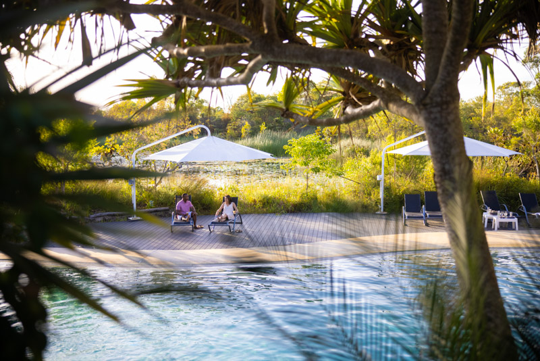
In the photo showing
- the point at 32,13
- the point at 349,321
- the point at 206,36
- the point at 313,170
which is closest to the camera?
the point at 32,13

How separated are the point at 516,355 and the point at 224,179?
1945 cm

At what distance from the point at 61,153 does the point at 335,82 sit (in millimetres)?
3690

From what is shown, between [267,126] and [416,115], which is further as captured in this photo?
[267,126]

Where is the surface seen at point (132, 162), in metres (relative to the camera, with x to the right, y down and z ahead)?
(-4.65, -0.60, 13.99)

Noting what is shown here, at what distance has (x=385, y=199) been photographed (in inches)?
558

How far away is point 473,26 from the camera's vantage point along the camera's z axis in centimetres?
291

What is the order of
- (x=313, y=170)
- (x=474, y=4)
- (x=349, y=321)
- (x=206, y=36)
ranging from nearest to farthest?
(x=349, y=321) < (x=474, y=4) < (x=206, y=36) < (x=313, y=170)

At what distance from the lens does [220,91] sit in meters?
3.94

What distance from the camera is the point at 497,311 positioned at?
68.1 inches

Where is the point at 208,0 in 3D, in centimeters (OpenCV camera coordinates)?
(-45, -133, 306)

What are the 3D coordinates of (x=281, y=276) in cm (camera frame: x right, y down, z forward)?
(20, 165, 712)

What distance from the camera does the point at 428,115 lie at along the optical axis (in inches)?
93.4

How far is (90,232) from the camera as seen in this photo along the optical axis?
0.60 metres

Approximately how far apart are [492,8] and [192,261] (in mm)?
5934

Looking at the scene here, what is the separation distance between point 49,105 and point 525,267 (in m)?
1.67

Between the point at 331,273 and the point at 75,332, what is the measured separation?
4874mm

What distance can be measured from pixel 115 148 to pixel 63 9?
13.7 metres

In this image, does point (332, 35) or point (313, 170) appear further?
point (313, 170)

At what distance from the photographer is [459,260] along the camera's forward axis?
108 cm

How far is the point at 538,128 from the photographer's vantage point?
15.7m

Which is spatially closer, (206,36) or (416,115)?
(416,115)

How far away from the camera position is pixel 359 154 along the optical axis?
19922 mm
